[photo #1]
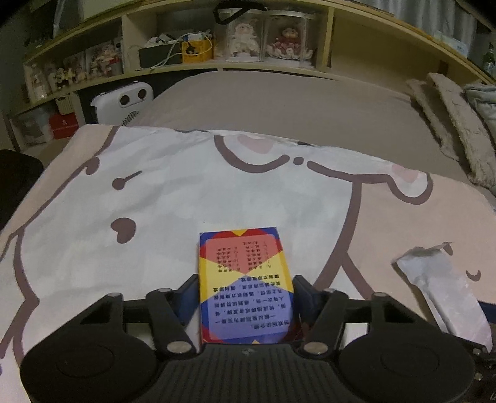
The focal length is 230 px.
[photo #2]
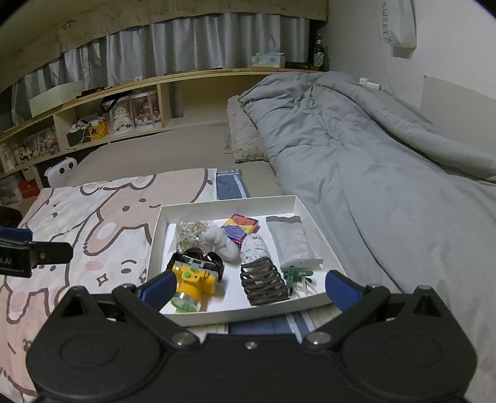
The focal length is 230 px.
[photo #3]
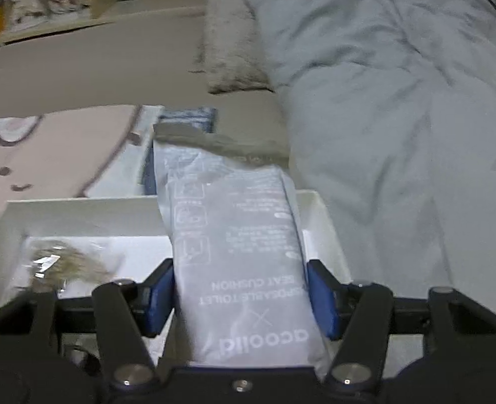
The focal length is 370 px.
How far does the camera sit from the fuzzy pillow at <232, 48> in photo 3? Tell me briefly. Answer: Roughly 62.5cm.
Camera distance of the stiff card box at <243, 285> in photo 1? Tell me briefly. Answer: Roughly 14.1cm.
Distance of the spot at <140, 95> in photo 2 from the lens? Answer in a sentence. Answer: I'd estimate 101.8cm.
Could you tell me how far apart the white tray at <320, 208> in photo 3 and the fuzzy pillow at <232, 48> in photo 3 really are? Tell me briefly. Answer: Just about 41.4cm.
